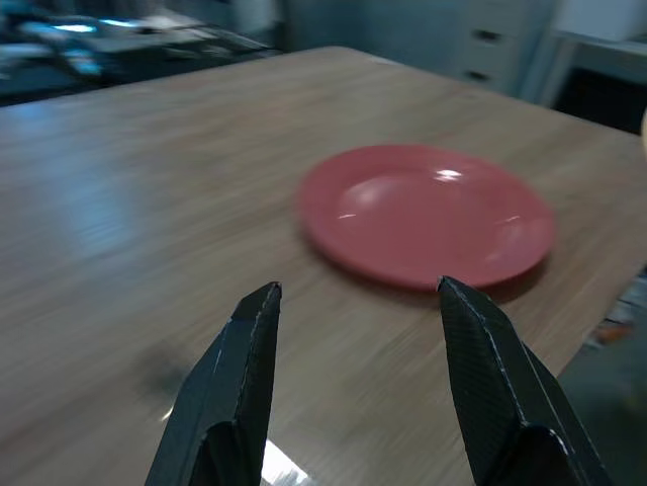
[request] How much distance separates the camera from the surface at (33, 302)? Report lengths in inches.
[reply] 10.1
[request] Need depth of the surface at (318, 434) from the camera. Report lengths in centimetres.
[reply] 20.0
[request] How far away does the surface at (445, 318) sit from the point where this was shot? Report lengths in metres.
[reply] 0.103
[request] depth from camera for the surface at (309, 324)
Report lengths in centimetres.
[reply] 25.1
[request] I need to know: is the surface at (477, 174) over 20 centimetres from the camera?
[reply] Yes
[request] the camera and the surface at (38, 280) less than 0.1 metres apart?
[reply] No
